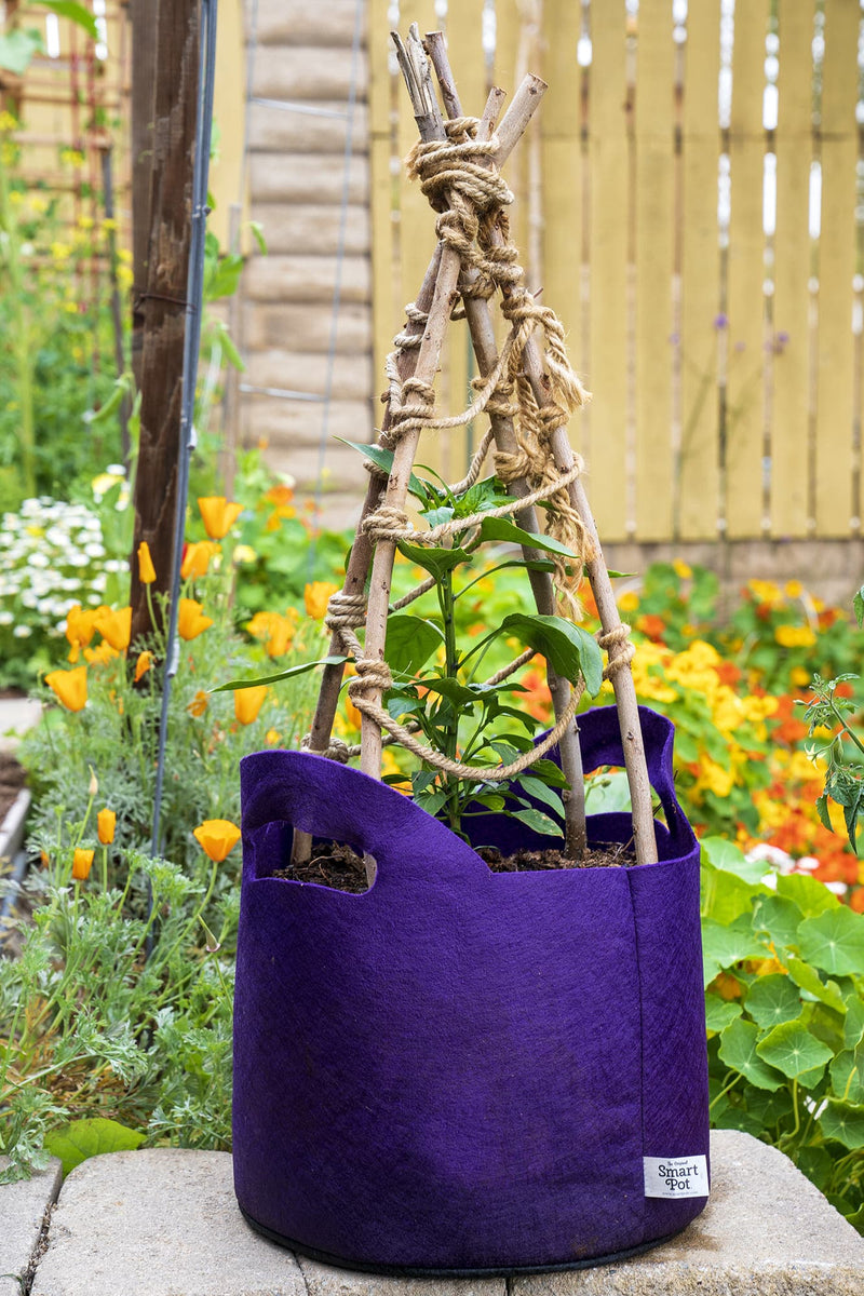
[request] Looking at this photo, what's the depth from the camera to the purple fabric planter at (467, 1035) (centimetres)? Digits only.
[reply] 110.3
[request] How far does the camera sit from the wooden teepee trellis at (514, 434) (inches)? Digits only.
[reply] 49.8
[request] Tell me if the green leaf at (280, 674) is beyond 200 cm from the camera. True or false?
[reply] False
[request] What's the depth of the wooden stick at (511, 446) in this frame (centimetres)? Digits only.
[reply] 126.4
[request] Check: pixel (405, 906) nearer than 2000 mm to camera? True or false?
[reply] True
